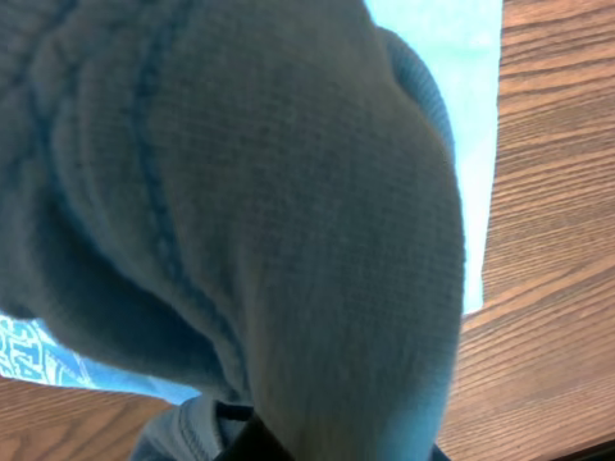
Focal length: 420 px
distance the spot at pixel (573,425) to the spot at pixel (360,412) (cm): 37
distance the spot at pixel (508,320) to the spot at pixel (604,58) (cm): 17
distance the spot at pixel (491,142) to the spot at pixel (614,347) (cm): 21
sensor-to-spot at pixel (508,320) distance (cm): 27
